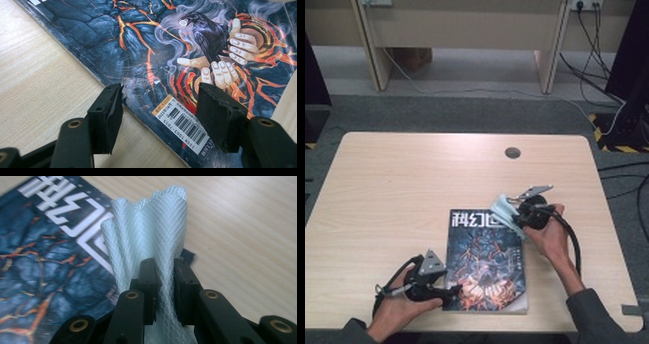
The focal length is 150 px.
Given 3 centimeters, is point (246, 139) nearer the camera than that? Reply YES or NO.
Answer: NO
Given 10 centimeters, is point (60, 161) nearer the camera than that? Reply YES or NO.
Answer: YES
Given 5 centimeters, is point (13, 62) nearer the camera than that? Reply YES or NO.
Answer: NO
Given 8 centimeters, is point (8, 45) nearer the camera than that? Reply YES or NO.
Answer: NO
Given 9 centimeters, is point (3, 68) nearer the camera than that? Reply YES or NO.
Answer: NO
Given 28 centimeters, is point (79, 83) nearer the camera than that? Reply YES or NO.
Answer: YES
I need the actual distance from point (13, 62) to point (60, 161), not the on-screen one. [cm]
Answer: 12.0
